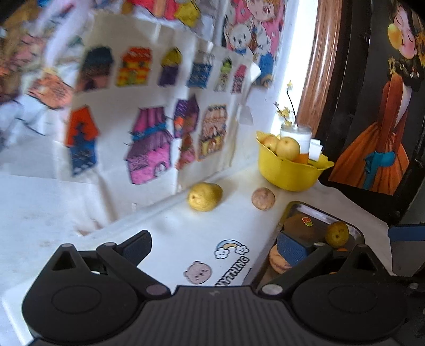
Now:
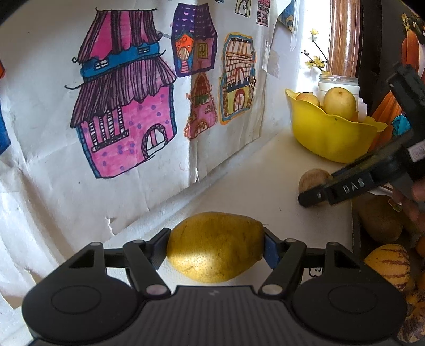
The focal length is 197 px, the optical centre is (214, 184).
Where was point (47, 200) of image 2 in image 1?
[108, 190]
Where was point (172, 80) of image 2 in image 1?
[171, 140]
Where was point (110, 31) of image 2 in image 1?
[144, 118]
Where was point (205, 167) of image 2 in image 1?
[186, 184]
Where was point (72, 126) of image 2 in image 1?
[124, 159]
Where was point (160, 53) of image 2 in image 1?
[166, 127]
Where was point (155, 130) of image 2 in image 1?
[161, 164]
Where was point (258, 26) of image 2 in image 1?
[232, 95]
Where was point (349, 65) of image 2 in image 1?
[316, 112]
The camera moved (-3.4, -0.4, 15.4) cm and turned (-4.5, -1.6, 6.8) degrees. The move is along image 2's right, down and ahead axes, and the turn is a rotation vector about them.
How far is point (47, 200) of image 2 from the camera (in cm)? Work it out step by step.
Match in image 1: (108, 190)
Lens distortion: too large to triangulate
Depth: about 8.4 cm
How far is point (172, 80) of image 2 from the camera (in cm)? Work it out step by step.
Match in image 1: (171, 140)
Lens distortion: too large to triangulate
Depth: about 12.9 cm
